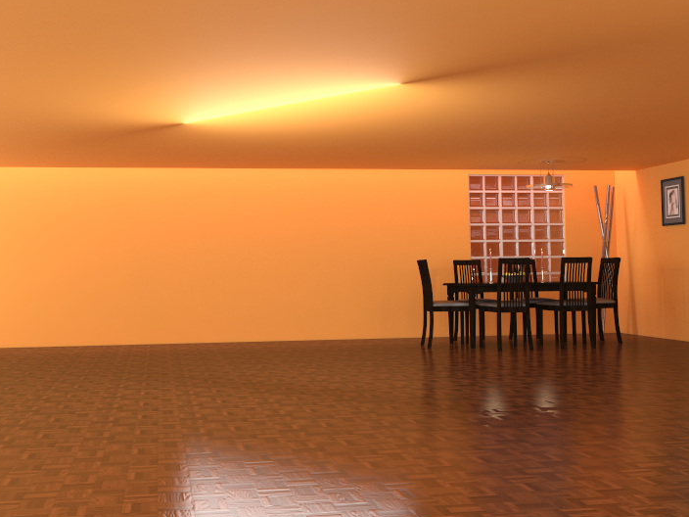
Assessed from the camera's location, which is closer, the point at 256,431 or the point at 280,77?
the point at 256,431

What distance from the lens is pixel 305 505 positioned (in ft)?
8.63

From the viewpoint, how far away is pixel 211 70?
430 centimetres

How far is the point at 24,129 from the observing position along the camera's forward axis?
5.89 m

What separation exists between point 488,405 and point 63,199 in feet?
17.7

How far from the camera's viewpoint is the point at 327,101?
5.15 meters

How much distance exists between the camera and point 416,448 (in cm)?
347

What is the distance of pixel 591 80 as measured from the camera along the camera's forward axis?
476 centimetres

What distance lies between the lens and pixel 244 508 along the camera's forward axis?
2.59 m

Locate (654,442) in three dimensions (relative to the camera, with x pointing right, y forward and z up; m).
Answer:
(1.24, 3.60, -0.74)

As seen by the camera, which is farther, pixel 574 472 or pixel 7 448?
pixel 7 448

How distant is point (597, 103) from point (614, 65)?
104 cm

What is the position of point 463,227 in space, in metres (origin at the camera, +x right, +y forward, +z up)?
(1.26, 9.29, 0.33)

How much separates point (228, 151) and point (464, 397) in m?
3.27

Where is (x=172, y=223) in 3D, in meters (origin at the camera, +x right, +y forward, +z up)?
(-1.73, 8.64, 0.35)

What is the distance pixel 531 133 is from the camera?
6.58m

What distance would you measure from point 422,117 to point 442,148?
155cm

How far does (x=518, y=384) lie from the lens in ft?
17.7

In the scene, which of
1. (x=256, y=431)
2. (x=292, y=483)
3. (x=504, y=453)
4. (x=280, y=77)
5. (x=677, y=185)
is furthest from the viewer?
(x=677, y=185)

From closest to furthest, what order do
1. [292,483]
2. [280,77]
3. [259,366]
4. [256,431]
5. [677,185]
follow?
[292,483], [256,431], [280,77], [259,366], [677,185]

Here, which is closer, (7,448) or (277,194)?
(7,448)

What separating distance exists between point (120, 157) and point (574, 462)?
5.26m

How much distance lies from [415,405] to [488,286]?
3.46m
